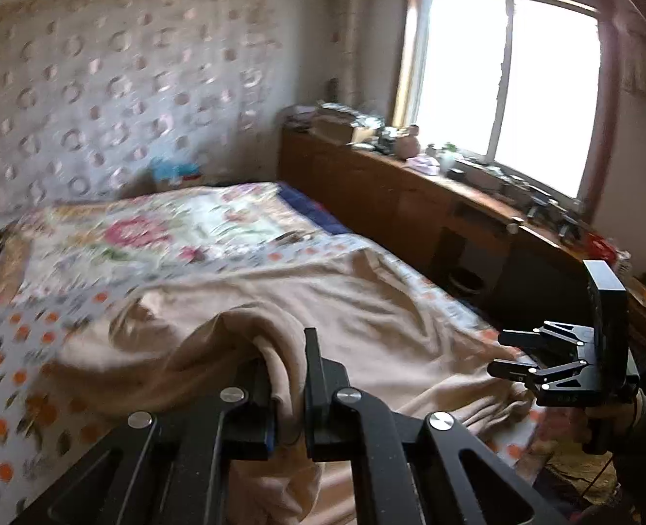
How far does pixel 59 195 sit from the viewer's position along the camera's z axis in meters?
1.298

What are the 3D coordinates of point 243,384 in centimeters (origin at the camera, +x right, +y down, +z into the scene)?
(-2.2, 3.4, 7.7)

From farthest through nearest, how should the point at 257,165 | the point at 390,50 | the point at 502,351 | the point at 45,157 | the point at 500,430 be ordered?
the point at 257,165, the point at 390,50, the point at 45,157, the point at 502,351, the point at 500,430

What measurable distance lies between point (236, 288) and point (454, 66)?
202.4 centimetres

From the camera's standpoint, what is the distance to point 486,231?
3.965 ft

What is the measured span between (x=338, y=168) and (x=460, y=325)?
1.581 m

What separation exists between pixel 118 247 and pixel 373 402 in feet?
3.363

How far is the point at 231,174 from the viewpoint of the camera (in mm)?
2057

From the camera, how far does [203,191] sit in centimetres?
134.6

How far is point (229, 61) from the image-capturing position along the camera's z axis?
1620 mm

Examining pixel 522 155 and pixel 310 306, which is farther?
pixel 522 155

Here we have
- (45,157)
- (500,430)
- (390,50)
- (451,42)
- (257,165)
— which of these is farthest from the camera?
(257,165)

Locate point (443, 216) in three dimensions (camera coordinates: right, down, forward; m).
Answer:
(0.583, -0.221, 1.359)

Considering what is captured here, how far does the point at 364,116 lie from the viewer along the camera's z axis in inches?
67.58

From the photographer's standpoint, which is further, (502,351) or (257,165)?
(257,165)

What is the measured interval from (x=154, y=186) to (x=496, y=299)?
197.4cm

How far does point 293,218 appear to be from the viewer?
124.2cm

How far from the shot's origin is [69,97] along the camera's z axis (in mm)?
1068

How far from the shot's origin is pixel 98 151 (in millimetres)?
1373

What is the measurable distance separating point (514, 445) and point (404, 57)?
2.152 meters

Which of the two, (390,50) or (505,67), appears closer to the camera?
(505,67)

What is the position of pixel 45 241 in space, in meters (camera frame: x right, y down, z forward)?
(-0.976, -0.079, 0.725)

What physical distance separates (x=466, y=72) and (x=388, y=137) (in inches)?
28.70
